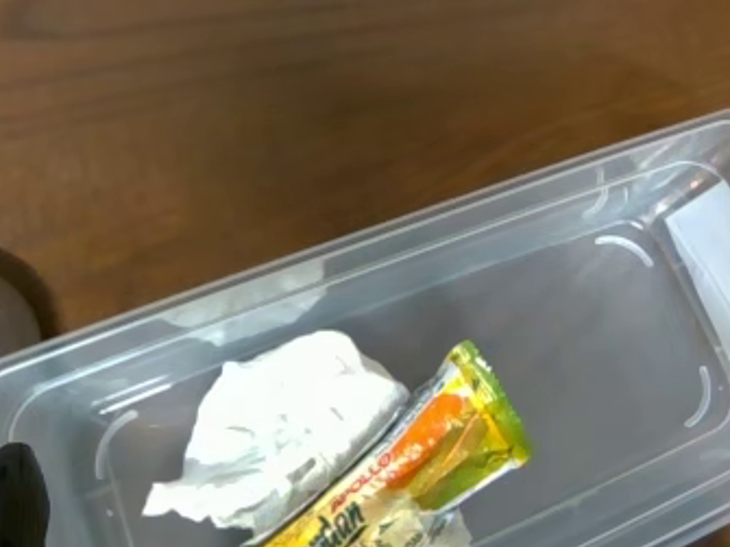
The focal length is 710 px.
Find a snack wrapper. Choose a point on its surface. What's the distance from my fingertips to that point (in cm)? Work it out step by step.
Where the fingertips would meet: at (377, 505), depth ≈ 9.5 cm
Snack wrapper: at (456, 443), depth ≈ 28.1 cm
Forward = object depth − fingertip depth = 28.1 − 9.5 = 18.6 cm
Right of the fingertips ≈ 3.1 cm
Down from the fingertips ≈ 4.4 cm
Total distance = √(forward² + right² + down²) = √(18.6² + 3.1² + 4.4²) = 19.4 cm
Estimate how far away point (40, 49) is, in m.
0.363
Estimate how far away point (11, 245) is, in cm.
33.2
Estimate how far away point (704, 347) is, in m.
0.348
